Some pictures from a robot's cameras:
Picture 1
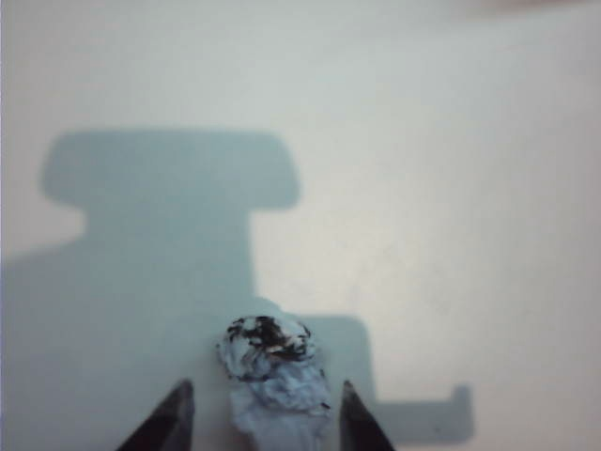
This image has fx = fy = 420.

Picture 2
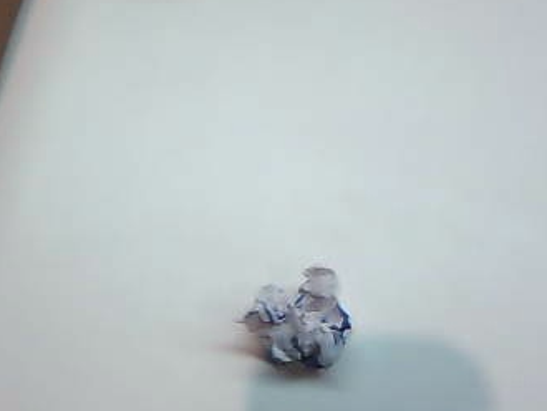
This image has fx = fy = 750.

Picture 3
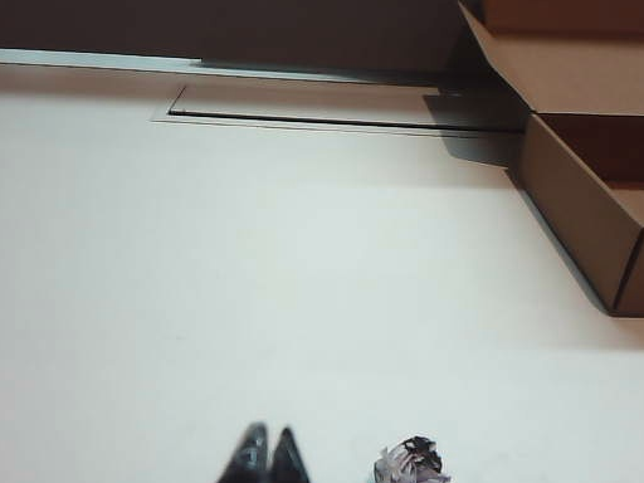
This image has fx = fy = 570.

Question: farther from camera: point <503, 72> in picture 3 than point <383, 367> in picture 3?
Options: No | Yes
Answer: Yes

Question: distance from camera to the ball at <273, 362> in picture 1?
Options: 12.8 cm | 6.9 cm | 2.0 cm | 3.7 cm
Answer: 12.8 cm

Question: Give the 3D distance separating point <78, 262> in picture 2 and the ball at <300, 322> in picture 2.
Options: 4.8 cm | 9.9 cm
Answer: 9.9 cm

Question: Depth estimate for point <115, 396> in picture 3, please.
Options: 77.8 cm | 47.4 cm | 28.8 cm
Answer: 28.8 cm

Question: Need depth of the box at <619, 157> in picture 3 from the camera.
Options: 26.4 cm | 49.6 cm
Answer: 49.6 cm

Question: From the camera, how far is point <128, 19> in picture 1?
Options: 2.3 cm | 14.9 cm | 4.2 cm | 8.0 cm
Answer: 14.9 cm

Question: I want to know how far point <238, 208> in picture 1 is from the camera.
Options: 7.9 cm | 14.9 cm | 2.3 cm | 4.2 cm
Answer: 14.9 cm

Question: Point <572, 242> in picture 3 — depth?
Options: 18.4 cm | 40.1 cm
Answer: 40.1 cm

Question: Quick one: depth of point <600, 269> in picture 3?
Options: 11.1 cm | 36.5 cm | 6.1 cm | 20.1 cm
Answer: 36.5 cm

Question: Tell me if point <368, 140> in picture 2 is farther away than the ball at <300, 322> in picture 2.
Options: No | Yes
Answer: Yes

